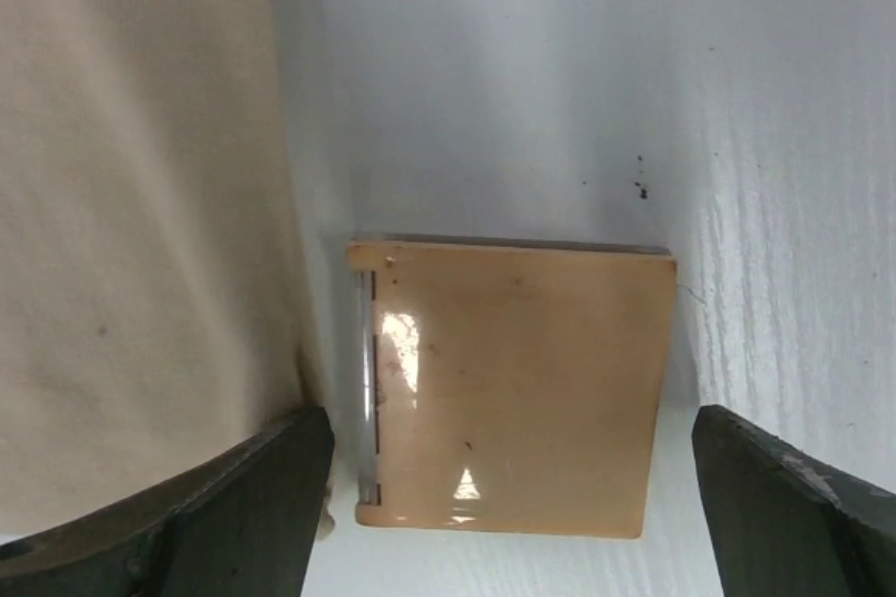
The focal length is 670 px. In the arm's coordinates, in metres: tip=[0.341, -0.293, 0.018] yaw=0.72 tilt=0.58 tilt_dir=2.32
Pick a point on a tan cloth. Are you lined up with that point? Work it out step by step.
Tan cloth: at (57, 229)
Going straight down, the gripper lands at: (510, 421)
Gap right in the image ≈ -0.082 m
Gap up in the image ≈ 0.046 m
Image right, in the arm's axes = (cos(yaw), sin(yaw)) = (cos(0.72), sin(0.72)) = (0.752, 0.659)
Image up, in the arm's axes = (-sin(yaw), cos(yaw)) = (-0.659, 0.752)
Move = gap right × image right + gap up × image up = -0.082 × (0.752, 0.659) + 0.046 × (-0.659, 0.752) = (-0.092, -0.019) m
Goal = tip + move = (0.341, -0.293) + (-0.092, -0.019) = (0.249, -0.312) m
Length of the move = √((-0.092)² + (-0.019)²) = 0.094 m
Lined up (within 0.02 m)? 0.094 ≥ 0.02, so no
